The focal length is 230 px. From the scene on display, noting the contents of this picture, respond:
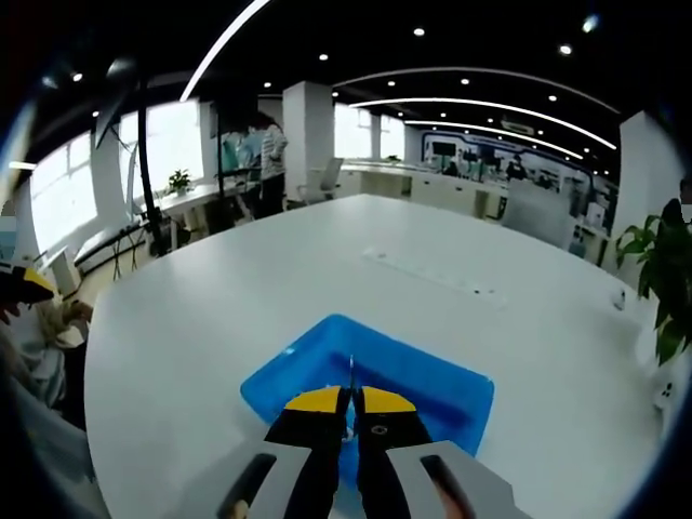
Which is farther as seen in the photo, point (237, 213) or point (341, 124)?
point (341, 124)

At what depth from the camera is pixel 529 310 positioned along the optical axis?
293 millimetres

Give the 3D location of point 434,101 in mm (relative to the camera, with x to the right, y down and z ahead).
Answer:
(1553, -3184, 3083)

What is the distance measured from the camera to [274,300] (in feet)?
1.078

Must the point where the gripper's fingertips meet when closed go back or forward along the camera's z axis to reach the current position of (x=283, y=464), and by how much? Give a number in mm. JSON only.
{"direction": "back", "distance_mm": 81}

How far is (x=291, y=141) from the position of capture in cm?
296.7

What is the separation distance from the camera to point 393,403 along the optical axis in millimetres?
81

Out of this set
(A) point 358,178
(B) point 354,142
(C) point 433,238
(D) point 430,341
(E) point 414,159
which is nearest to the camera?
(D) point 430,341

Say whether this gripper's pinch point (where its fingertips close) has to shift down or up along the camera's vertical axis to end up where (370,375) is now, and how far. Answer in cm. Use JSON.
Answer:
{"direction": "down", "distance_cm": 3.7}

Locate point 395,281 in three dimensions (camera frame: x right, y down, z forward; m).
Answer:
(0.076, 0.012, 0.376)

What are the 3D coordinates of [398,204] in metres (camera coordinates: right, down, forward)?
(0.205, -0.292, 0.912)

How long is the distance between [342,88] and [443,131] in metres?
2.790

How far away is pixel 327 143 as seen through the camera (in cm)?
314.6

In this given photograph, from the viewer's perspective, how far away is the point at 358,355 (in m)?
0.215

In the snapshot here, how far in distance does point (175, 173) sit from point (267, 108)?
225.2 cm

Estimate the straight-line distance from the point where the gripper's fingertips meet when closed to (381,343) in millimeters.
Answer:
76

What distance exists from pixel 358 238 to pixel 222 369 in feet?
1.387

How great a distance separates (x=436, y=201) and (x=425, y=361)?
90.27 inches

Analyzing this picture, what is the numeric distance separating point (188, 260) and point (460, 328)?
0.582 metres

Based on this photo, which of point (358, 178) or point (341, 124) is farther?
point (341, 124)

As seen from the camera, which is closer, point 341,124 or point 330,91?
point 330,91

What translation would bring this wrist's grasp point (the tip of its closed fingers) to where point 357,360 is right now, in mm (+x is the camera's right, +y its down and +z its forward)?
(4, 24, 92)

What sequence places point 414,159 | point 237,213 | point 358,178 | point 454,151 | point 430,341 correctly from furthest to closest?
1. point 414,159
2. point 454,151
3. point 358,178
4. point 237,213
5. point 430,341

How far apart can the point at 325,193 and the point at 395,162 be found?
262.7 cm

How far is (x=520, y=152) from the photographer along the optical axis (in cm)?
343.1

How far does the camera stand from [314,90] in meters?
2.524

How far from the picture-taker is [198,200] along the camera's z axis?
1.519 m
